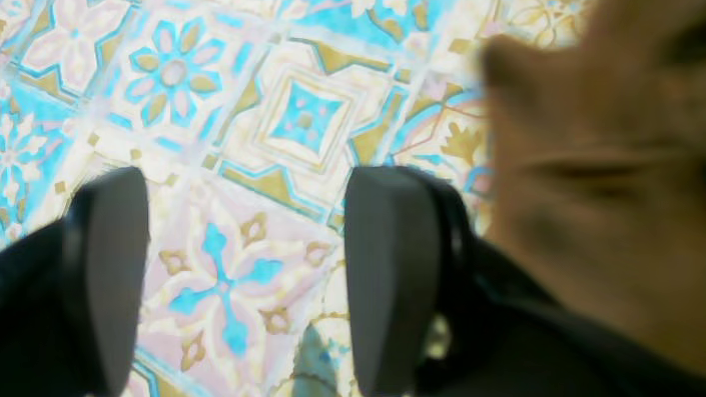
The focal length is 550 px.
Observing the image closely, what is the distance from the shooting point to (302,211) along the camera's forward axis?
0.25m

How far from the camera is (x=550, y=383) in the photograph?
0.236 feet

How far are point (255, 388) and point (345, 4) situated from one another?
0.19 meters

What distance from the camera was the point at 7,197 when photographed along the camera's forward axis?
0.30 m

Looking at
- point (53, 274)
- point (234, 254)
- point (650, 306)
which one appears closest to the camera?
point (53, 274)

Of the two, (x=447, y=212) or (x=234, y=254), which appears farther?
(x=234, y=254)

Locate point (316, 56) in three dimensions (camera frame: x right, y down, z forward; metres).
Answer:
(-0.019, -0.070, 0.274)

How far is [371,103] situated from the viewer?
25.8 cm

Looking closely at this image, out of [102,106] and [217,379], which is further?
[102,106]

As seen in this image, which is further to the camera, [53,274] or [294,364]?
[294,364]

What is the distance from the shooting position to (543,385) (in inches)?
2.88

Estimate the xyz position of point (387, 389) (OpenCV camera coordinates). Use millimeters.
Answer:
(6, 33, 93)

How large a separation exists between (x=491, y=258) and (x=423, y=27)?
19.4cm

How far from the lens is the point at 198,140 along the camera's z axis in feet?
0.91

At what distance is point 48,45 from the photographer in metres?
0.33

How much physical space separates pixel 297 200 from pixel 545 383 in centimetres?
18.5

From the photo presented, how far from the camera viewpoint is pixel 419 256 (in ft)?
0.28

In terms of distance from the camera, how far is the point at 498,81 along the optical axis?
0.24m

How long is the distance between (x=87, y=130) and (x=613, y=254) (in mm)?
267

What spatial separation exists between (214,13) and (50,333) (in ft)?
0.85

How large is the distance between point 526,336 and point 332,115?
7.72 inches

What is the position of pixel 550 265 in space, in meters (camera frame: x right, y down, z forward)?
(0.069, 0.024, 0.206)

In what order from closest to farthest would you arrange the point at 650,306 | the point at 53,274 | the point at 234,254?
1. the point at 53,274
2. the point at 650,306
3. the point at 234,254
